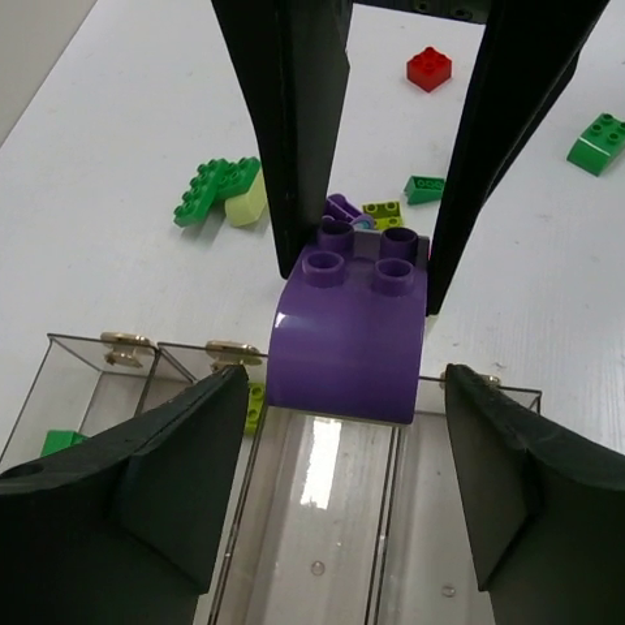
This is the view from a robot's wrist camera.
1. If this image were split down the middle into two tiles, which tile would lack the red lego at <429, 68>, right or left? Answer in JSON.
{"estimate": "left"}
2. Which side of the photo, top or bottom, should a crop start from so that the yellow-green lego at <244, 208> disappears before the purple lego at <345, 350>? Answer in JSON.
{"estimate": "top"}
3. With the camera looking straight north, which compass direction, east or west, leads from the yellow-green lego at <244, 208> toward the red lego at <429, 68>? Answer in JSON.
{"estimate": "east"}
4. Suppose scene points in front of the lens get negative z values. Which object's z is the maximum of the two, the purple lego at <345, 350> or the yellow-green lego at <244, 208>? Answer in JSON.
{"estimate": "the purple lego"}
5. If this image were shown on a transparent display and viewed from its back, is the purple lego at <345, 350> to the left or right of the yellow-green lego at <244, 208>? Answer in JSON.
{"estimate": "left"}
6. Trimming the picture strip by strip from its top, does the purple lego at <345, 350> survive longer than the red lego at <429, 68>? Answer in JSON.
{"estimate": "yes"}
